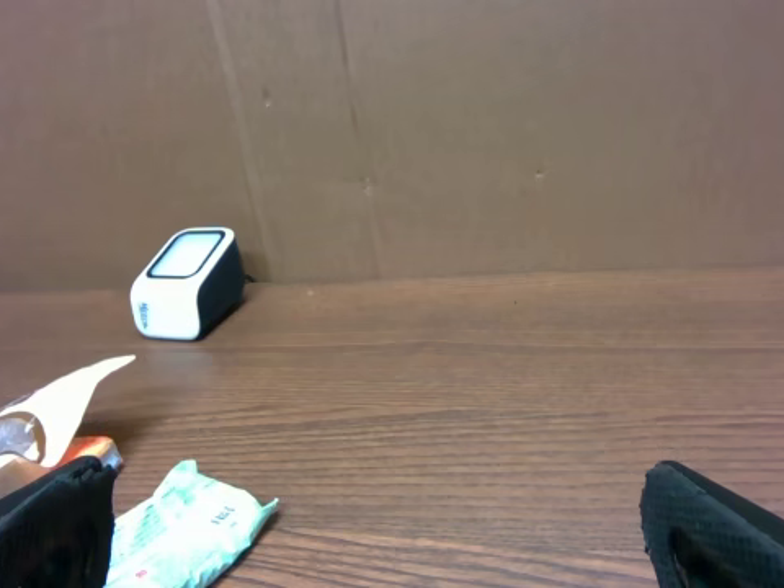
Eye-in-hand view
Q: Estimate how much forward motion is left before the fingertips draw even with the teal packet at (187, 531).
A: Something like 0.149 meters.
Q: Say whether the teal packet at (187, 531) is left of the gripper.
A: Yes
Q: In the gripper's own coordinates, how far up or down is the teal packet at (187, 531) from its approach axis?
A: Shift 0.184 meters down.
